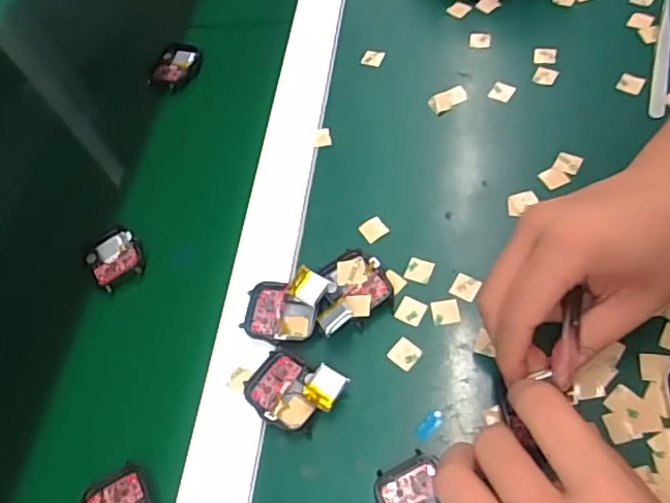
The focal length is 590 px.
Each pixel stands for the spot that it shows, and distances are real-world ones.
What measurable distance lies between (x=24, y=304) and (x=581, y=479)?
3.410 feet

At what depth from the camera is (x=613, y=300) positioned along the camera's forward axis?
284mm

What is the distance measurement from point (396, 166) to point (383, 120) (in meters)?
0.046

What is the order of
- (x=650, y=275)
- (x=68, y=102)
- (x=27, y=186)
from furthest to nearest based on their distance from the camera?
1. (x=27, y=186)
2. (x=68, y=102)
3. (x=650, y=275)

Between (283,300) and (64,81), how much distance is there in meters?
0.664

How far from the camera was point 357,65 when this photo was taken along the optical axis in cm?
47.2

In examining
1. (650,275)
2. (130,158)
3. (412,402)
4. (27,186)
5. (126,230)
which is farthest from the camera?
(27,186)

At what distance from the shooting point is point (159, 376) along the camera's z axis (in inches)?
14.20

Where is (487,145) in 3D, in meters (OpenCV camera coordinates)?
(0.106, -0.074, 0.409)

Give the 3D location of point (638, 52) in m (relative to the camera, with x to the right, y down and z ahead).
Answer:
(0.226, -0.148, 0.434)

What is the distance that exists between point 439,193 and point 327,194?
76 millimetres

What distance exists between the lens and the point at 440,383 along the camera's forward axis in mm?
327

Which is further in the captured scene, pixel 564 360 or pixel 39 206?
pixel 39 206

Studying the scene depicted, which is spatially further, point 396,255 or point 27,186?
point 27,186

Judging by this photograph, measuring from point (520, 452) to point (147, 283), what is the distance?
0.853ft

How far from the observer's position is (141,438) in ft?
1.112

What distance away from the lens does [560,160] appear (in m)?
0.391

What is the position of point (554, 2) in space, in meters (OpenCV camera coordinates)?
(0.178, -0.201, 0.476)

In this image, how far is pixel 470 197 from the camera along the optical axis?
38.9 centimetres

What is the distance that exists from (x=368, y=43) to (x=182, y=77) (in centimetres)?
15.6

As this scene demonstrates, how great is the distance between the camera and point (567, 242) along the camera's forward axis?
26.5 centimetres

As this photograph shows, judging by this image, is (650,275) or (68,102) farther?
(68,102)

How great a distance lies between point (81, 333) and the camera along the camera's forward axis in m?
0.381
